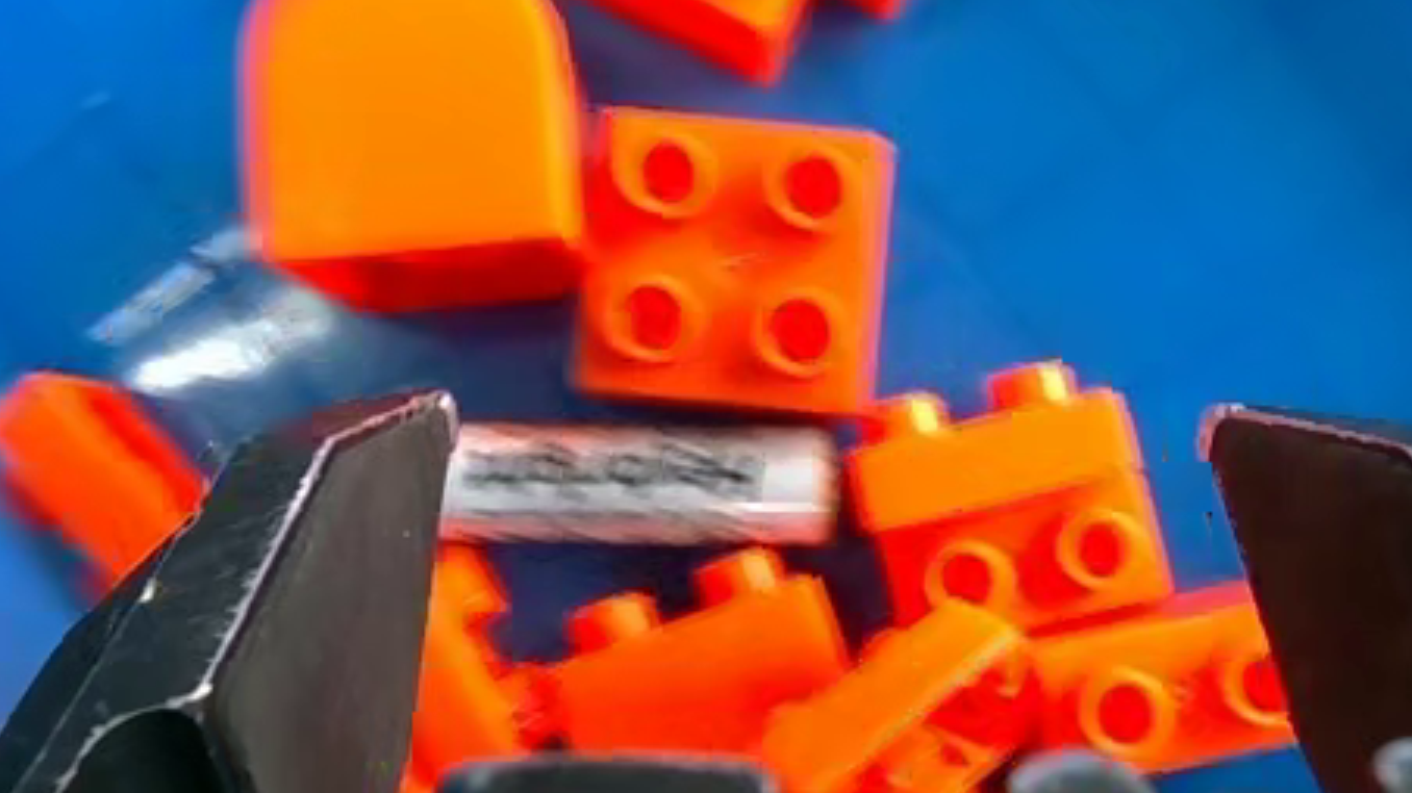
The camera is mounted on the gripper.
The estimated distance from the orange brick located at (738, 232) to the silver battery located at (676, 488) is 2.9 centimeters.
Width-wise, the orange brick located at (738, 232) comes in at 3.2 centimeters.
The camera's distance to the blue bin comes out to 15.5 centimeters.
